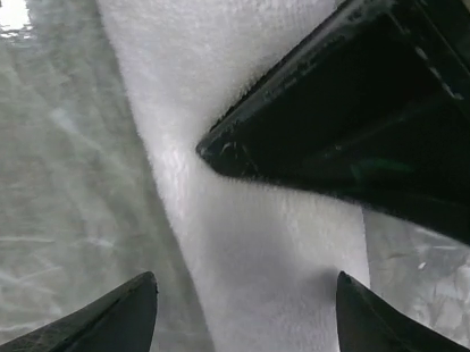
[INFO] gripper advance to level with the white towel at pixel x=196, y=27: 1.9 in
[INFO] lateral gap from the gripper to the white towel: Left by 0.5 in
